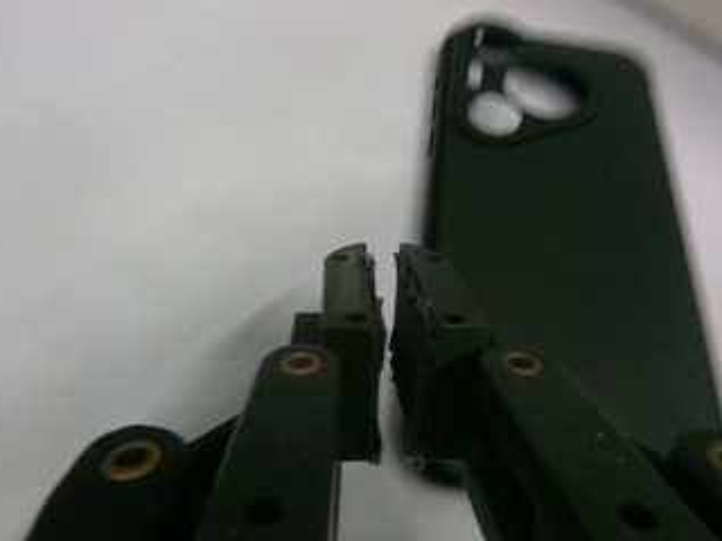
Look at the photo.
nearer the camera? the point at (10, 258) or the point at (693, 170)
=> the point at (10, 258)
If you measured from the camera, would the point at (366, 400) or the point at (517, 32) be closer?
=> the point at (366, 400)
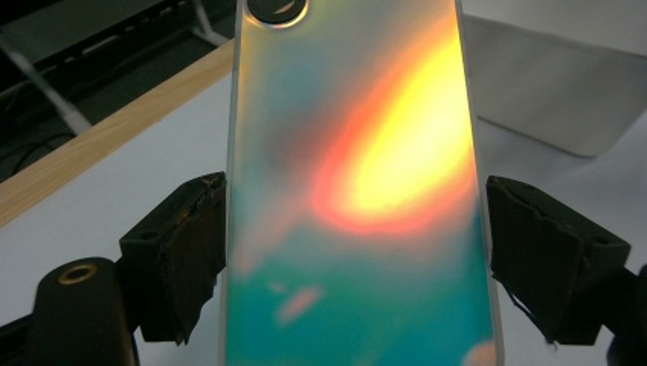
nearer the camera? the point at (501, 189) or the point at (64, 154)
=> the point at (501, 189)
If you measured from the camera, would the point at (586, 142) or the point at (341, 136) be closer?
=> the point at (341, 136)
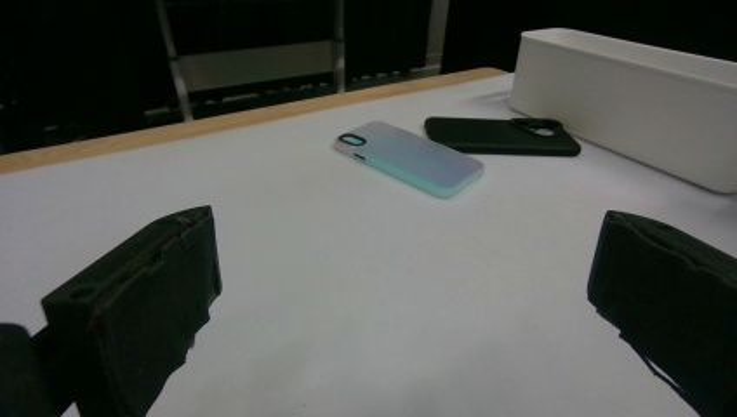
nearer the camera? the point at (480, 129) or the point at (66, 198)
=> the point at (66, 198)
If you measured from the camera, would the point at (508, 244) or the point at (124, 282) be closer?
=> the point at (124, 282)
